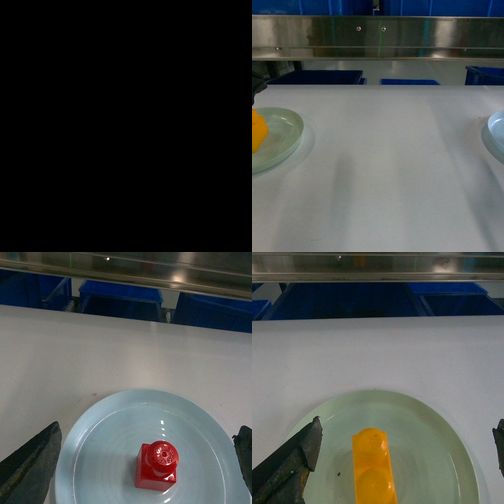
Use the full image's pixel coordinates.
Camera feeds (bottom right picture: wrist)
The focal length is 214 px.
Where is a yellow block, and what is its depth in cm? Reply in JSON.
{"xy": [373, 467], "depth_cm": 15.5}
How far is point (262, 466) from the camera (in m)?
0.07
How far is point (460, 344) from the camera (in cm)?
33.7
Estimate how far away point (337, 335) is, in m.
0.33
